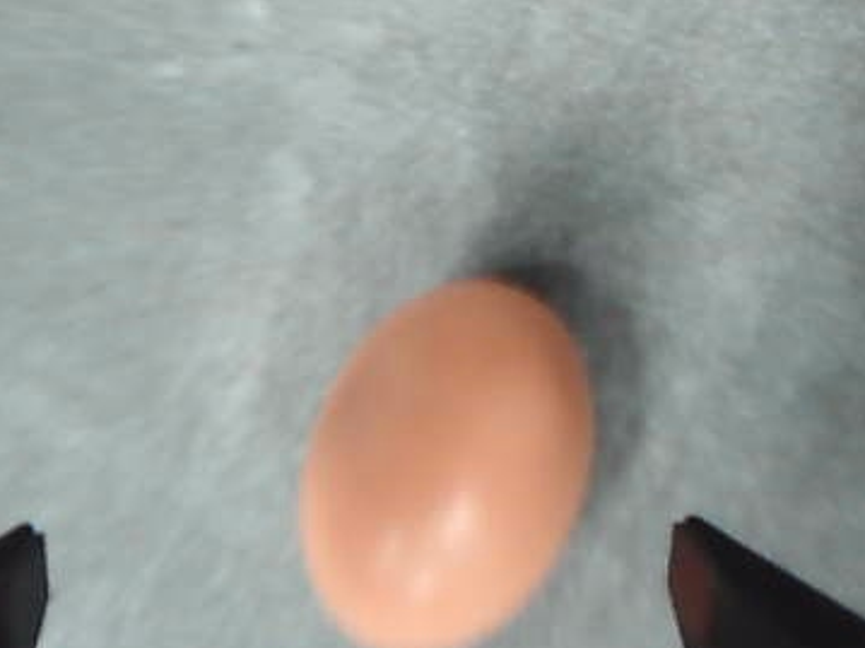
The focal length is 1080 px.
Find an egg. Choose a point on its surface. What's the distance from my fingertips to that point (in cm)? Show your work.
Where the fingertips would meet: at (365, 555), depth ≈ 12.3 cm
Egg: at (451, 470), depth ≈ 15.7 cm
Ahead = object depth − fingertip depth = 15.7 − 12.3 = 3.4 cm
Right of the fingertips ≈ 1.3 cm
Down from the fingertips ≈ -0.4 cm
Straight-line distance = √(ahead² + right² + down²) = √(3.4² + 1.3² + (-0.4)²) = 3.7 cm
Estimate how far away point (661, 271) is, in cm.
19.0
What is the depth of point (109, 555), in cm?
20.4
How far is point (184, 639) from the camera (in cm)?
19.9
